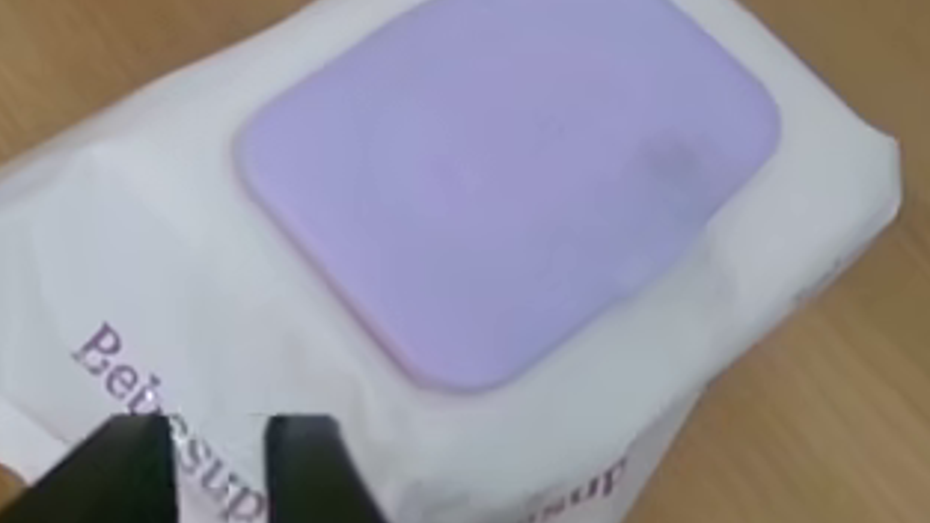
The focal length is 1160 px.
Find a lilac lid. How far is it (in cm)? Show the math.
Location: (518, 153)
Edge pixels: (413, 7), (619, 298)
Size in the image = sqrt((619 - 413)**2 + (298 - 7)**2) = 357 px
Real size ~ 7.2 cm
Distance from the camera = focal length * real size / size in the image = 1160 * 7.2 / 357 = 23.4 cm
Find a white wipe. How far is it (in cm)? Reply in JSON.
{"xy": [108, 274], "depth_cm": 20.9}
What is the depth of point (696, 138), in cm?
24.1
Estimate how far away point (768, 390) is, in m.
0.311
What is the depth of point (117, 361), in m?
0.207
